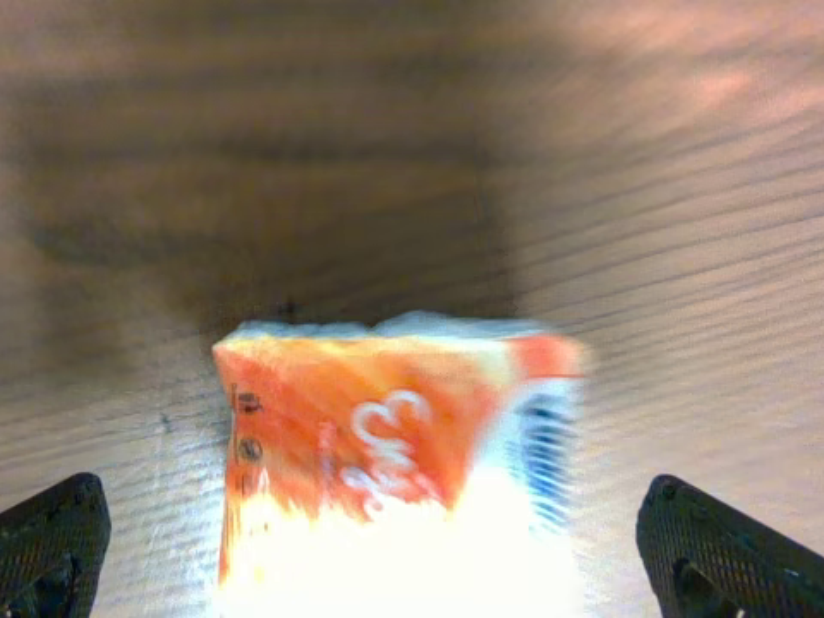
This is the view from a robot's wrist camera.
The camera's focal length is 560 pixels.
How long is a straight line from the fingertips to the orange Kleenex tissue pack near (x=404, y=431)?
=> 1.7 centimeters
